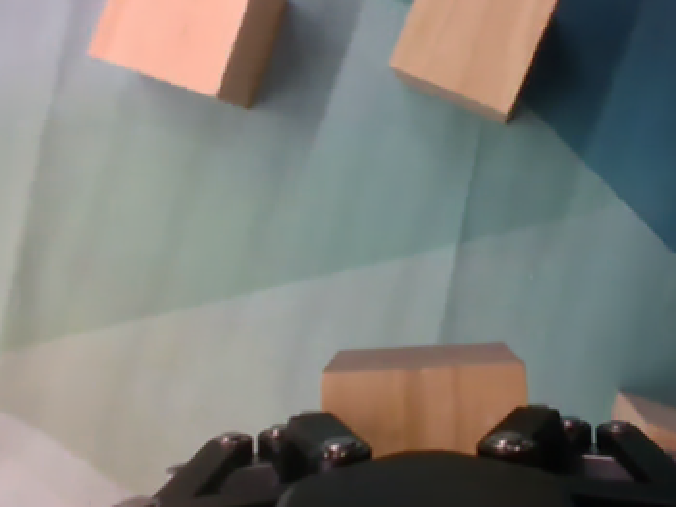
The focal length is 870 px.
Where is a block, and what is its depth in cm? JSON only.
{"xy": [482, 6], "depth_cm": 37.7}
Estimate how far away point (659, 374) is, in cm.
43.3
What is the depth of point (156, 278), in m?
0.437
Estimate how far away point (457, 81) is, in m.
0.376
